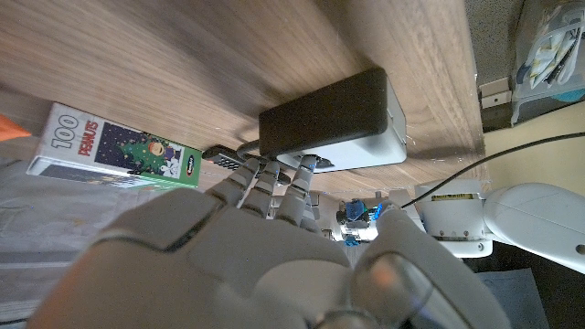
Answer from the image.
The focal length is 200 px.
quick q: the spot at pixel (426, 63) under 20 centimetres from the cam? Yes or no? Yes.
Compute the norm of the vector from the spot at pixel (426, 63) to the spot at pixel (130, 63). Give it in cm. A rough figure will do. Somewhere around 21 centimetres.
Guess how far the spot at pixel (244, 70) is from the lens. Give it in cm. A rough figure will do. About 15 centimetres from the camera.
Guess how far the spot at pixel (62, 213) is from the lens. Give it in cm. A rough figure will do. Depth: 48 centimetres.
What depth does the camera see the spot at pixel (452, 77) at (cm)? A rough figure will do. It's about 15 centimetres away.
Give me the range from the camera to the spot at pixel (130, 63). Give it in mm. Maybe 146 millimetres.
